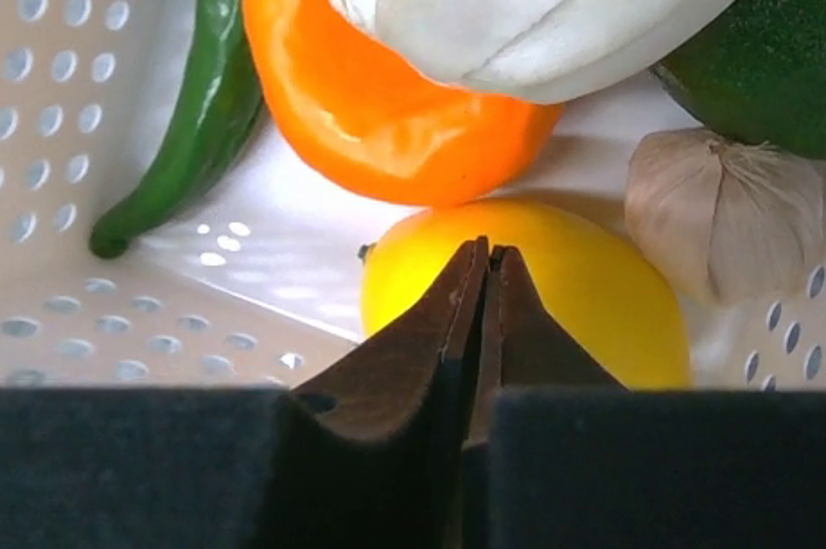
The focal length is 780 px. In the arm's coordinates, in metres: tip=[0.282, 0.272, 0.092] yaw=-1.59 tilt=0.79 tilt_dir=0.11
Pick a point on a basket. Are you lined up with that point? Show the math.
Basket: pixel (26, 76)
Where the gripper would land, going straight down: (517, 222)
Gap right in the image ~ -0.116 m
Gap up in the image ~ 0.035 m
Image right, in the arm's axes = (cos(yaw), sin(yaw)) = (cos(-1.59), sin(-1.59)) = (-0.019, -1.000)
Image up, in the arm's axes = (-sin(yaw), cos(yaw)) = (1.000, -0.019)
Move = gap right * image right + gap up * image up = -0.116 * (-0.019, -1.000) + 0.035 * (1.000, -0.019) = (0.037, 0.115) m
Goal = tip + move = (0.282, 0.272) + (0.037, 0.115) = (0.319, 0.387) m
Length of the move = sqrt(0.037**2 + 0.115**2) = 0.121 m
Lined up (within 0.02 m)? 0.121 >= 0.02, so no
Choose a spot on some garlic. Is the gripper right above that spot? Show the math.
Garlic: pixel (724, 200)
Where the gripper would land, going straight down: (517, 222)
Gap right in the image ~ 0.048 m
Gap up in the image ~ 0.007 m
Image right, in the arm's axes = (cos(yaw), sin(yaw)) = (cos(-1.59), sin(-1.59)) = (-0.019, -1.000)
Image up, in the arm's axes = (-sin(yaw), cos(yaw)) = (1.000, -0.019)
Move = gap right * image right + gap up * image up = 0.048 * (-0.019, -1.000) + 0.007 * (1.000, -0.019) = (0.006, -0.048) m
Goal = tip + move = (0.282, 0.272) + (0.006, -0.048) = (0.288, 0.224) m
Length of the move = sqrt(0.006**2 + (-0.048)**2) = 0.048 m
Lined up (within 0.02 m)? 0.048 >= 0.02, so no
